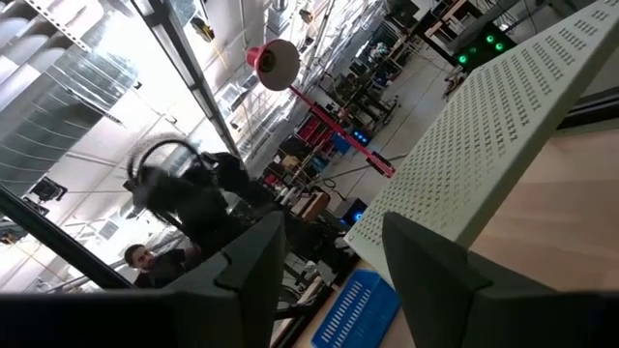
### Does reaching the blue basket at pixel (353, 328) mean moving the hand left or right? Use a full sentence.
Aligning the TCP with the blue basket at pixel (353, 328) requires a shift to the right.

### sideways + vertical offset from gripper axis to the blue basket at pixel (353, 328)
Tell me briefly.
Move 5.6 centimetres right and 32.2 centimetres down.

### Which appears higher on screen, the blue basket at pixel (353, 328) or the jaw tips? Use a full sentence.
In the image, the jaw tips appear higher than the blue basket at pixel (353, 328).

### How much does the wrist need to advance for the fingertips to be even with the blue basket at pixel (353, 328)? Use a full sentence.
For the fingertips to be even with the blue basket at pixel (353, 328), the arm must advance 25.5 centimetres.

